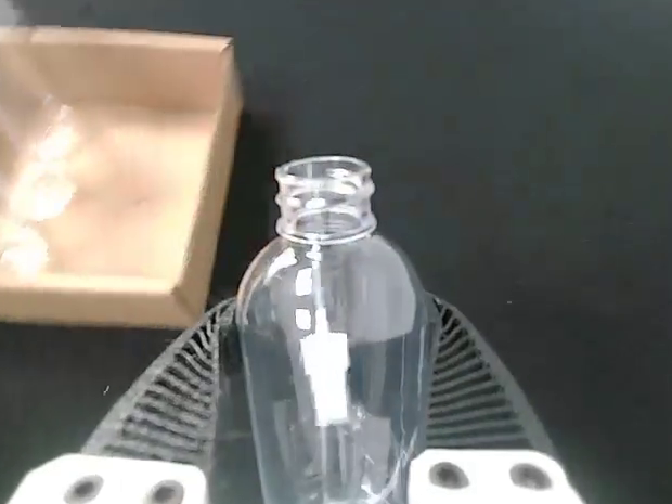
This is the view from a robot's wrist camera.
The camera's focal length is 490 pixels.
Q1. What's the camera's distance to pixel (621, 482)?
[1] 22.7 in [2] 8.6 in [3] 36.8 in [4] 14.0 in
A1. 2

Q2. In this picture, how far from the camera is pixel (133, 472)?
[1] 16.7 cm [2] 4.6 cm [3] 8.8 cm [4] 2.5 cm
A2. 3

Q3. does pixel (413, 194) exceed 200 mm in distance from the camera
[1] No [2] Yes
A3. 2

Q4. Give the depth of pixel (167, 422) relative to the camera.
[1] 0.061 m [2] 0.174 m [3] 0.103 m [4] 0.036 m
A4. 3

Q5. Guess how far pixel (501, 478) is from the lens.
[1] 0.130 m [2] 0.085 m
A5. 2

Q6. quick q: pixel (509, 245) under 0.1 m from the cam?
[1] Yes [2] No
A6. 2

